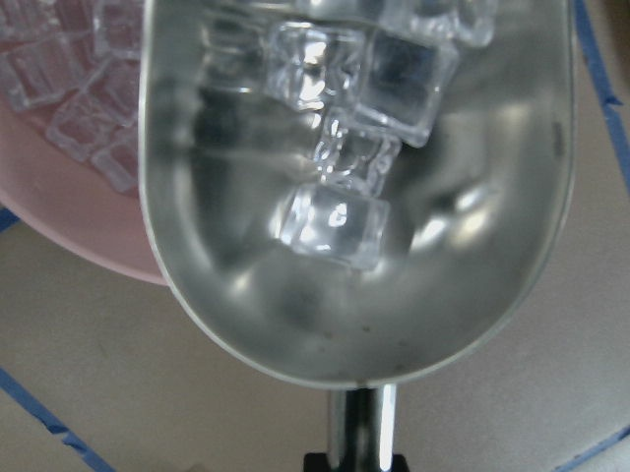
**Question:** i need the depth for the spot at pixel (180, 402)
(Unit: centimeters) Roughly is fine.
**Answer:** About 30 centimeters.

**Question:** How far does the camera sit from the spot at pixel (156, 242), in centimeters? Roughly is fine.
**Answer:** About 12 centimeters.

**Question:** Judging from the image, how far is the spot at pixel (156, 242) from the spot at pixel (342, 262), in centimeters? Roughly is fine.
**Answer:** About 5 centimeters.

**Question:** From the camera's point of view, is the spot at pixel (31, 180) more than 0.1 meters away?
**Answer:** Yes.

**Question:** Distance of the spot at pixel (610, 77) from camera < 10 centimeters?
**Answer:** No.

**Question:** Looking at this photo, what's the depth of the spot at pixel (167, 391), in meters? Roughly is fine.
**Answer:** About 0.29 meters.

